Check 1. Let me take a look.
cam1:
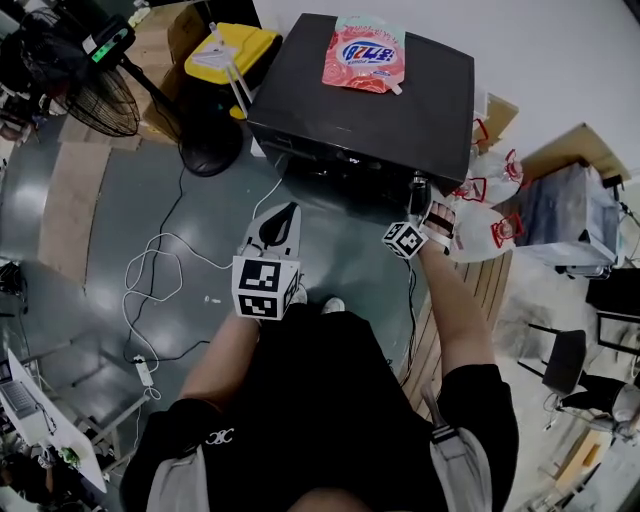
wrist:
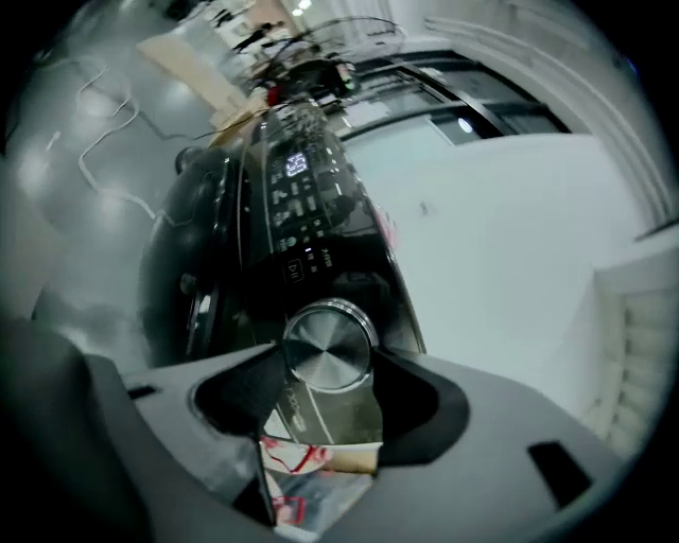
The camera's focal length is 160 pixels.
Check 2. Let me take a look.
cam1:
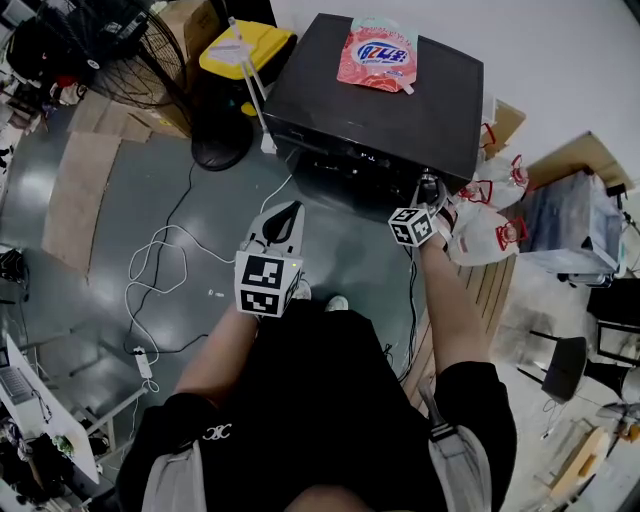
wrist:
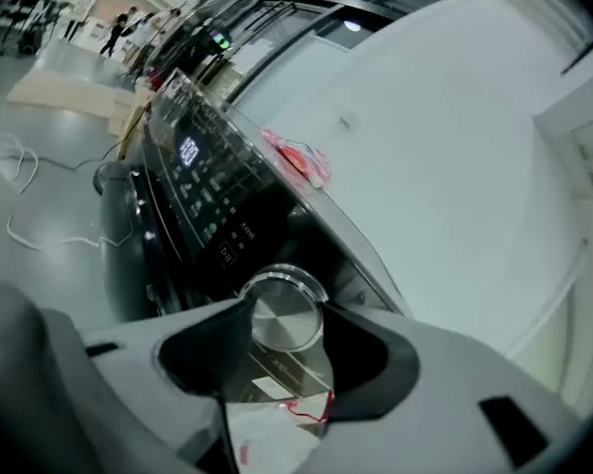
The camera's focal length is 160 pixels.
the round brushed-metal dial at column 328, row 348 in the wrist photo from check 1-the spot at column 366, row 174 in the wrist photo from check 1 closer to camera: the round brushed-metal dial at column 328, row 348 in the wrist photo from check 1
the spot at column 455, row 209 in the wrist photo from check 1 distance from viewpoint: 75 cm
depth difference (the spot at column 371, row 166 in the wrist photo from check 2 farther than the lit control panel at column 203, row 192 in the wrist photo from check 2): 61 cm
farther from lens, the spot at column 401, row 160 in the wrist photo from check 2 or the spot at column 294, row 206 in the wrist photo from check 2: the spot at column 401, row 160 in the wrist photo from check 2
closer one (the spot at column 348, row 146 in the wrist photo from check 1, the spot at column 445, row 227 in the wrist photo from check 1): the spot at column 445, row 227 in the wrist photo from check 1
